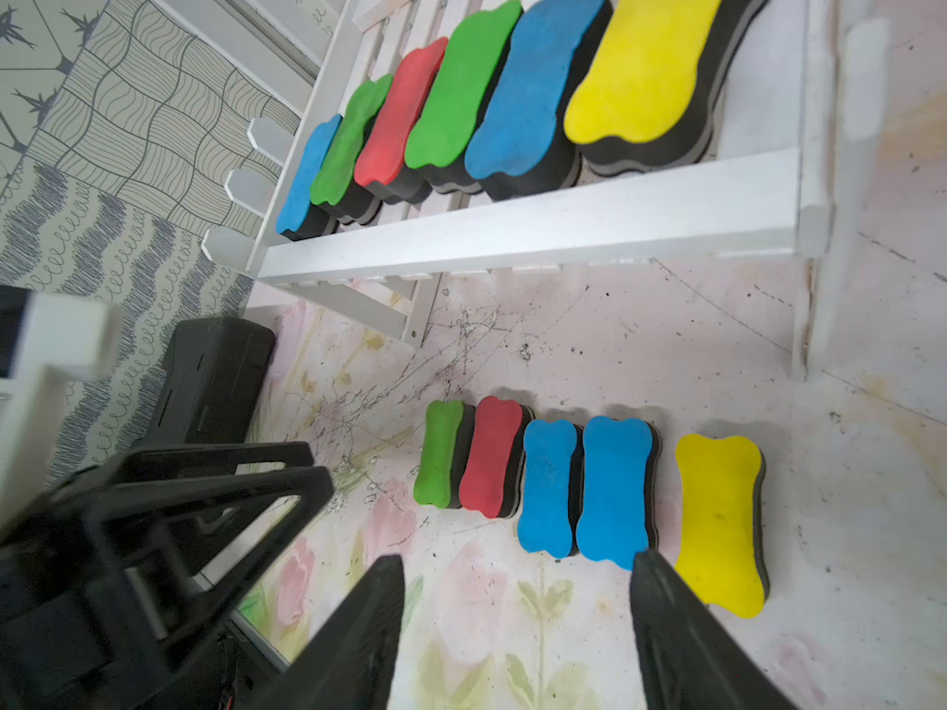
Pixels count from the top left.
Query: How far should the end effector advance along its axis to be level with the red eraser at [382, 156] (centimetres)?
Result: 13.3 centimetres
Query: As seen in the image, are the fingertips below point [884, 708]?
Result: No
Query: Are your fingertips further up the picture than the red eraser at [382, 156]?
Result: No
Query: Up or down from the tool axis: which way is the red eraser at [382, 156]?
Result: Up
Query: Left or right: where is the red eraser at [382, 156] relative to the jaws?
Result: Left
